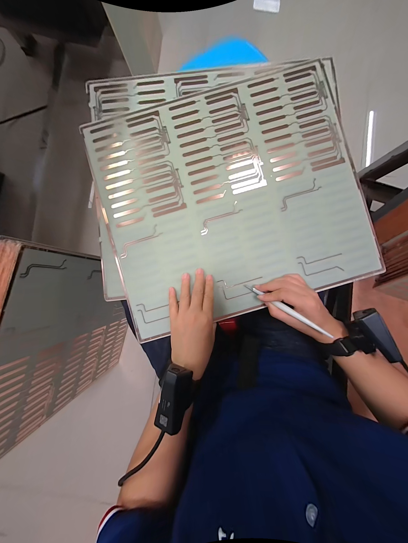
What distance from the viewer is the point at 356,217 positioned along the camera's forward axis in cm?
32.5

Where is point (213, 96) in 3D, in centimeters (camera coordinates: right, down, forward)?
(1.8, -33.8, 33.4)

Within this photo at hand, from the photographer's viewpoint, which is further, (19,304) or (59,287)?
(59,287)

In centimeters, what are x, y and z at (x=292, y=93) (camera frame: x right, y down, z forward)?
(17.0, -34.1, 33.2)

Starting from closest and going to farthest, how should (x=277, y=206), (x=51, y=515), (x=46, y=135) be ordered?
(x=277, y=206) < (x=46, y=135) < (x=51, y=515)

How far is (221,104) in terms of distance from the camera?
334 millimetres

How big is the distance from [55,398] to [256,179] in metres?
0.709

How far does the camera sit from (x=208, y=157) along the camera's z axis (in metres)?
0.333

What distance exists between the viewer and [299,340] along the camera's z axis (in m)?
0.354

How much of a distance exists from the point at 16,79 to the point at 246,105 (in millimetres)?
1235

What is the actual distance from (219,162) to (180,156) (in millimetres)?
76

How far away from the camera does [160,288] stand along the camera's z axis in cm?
32.9

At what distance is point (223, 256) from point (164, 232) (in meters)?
0.123

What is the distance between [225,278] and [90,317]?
1.471ft

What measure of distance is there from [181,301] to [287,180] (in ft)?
0.988

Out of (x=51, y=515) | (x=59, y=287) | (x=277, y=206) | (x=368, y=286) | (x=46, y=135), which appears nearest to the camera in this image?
(x=277, y=206)

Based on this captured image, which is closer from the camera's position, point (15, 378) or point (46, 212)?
point (15, 378)

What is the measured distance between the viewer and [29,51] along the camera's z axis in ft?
2.693

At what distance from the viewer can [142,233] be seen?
1.091 feet

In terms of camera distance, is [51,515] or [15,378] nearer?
[15,378]

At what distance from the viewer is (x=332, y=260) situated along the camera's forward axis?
33.1cm

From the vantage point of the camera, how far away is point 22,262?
0.303 metres

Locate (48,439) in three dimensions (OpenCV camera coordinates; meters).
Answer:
(-1.126, 1.219, 1.257)
